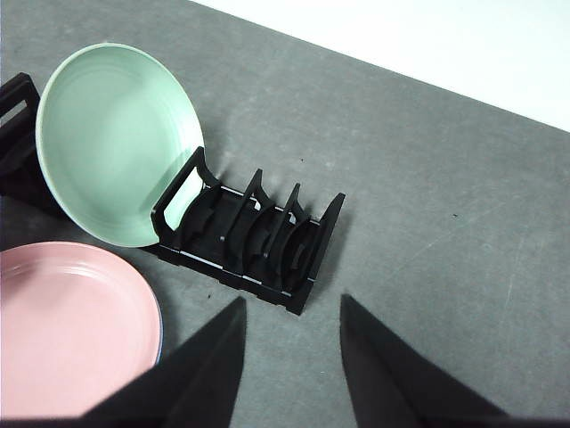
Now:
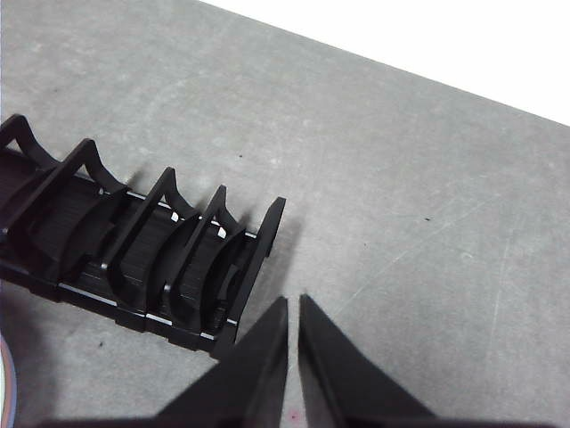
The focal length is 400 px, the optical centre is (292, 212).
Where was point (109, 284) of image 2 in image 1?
[223, 254]
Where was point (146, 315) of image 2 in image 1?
[242, 276]
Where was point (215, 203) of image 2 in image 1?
[292, 198]
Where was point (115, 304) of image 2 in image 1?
[221, 267]
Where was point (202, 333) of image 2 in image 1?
[283, 292]
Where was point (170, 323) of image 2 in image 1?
[260, 283]
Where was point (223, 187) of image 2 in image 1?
[298, 185]
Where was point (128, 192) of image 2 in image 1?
[222, 186]
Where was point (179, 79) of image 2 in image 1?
[250, 96]
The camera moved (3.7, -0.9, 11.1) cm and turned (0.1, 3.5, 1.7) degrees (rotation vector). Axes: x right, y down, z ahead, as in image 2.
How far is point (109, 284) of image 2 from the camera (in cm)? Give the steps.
In image 1: (223, 254)
Lens distortion: small
Corrected for the turn = (223, 254) rotated by (-0.1, -3.5, -1.7) degrees = (199, 258)
Parallax in x = 199 - 109 = 90 px
Pixels from centre = 199 - 292 = -93 px
Depth = (focal length * move right - pixels from centre * move ahead) / parallax = (400 * 3.7 - (-93) * 11.1) / 90 = (1480 - (-1032.3)) / 90 = 2512.3 / 90 = 27.9 cm
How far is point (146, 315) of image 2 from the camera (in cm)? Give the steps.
In image 1: (242, 276)
Lens distortion: small
Corrected for the turn = (242, 276) rotated by (-0.1, -3.5, -1.7) degrees = (219, 279)
Parallax in x = 219 - 146 = 73 px
Pixels from centre = 219 - 292 = -73 px
Depth = (focal length * move right - pixels from centre * move ahead) / parallax = (400 * 3.7 - (-73) * 11.1) / 73 = (1480 - (-810.3)) / 73 = 2290.3 / 73 = 31.4 cm
